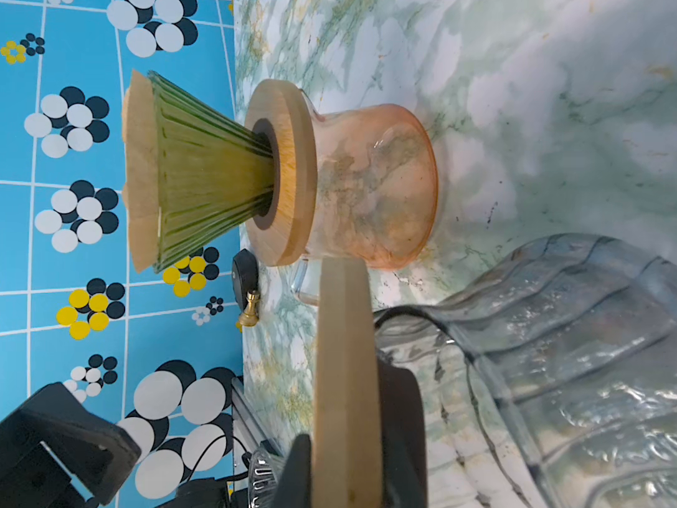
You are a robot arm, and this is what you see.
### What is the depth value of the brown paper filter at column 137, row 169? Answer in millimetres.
171 mm

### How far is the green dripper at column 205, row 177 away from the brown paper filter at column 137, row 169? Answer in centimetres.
3.0 cm

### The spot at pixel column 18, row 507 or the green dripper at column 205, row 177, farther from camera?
the spot at pixel column 18, row 507

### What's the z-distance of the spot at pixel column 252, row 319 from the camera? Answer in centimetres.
62.1 cm

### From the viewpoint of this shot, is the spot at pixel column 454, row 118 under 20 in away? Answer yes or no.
yes

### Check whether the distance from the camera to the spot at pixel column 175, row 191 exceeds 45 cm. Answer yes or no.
no

